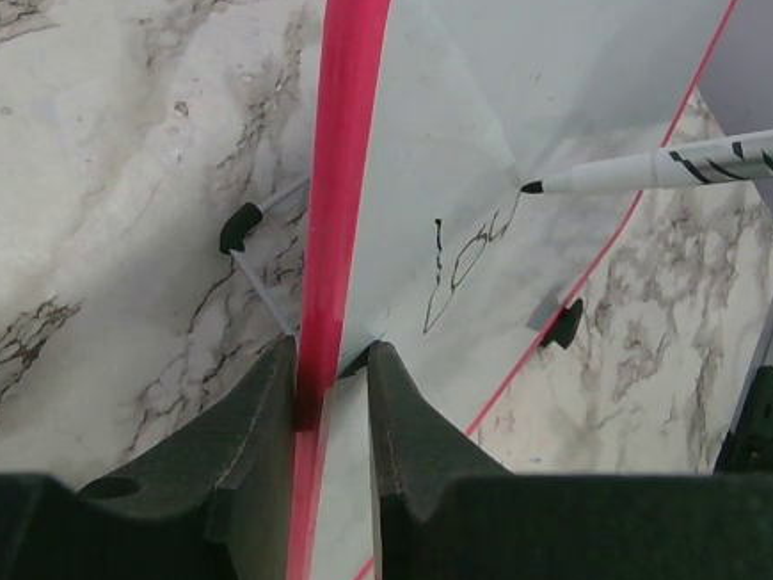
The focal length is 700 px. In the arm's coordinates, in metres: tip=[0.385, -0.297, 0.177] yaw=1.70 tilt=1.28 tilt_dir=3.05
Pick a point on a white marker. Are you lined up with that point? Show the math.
White marker: pixel (697, 162)
Where the gripper would land if lowered vertically: (114, 428)
Offset right in the image ≈ 0.061 m
Offset up in the image ≈ 0.042 m
Image right, in the arm's axes = (cos(yaw), sin(yaw)) = (cos(1.70), sin(1.70)) = (-0.129, 0.992)
Image up, in the arm's axes = (-sin(yaw), cos(yaw)) = (-0.992, -0.129)
Move = offset right * image right + offset up * image up = 0.061 * (-0.129, 0.992) + 0.042 * (-0.992, -0.129) = (-0.050, 0.055) m
Goal = tip + move = (0.385, -0.297) + (-0.050, 0.055) = (0.335, -0.242) m
Distance to move = sqrt((-0.050)^2 + 0.055^2) = 0.074 m
Lined up (within 0.02 m)? 0.074 >= 0.02, so no
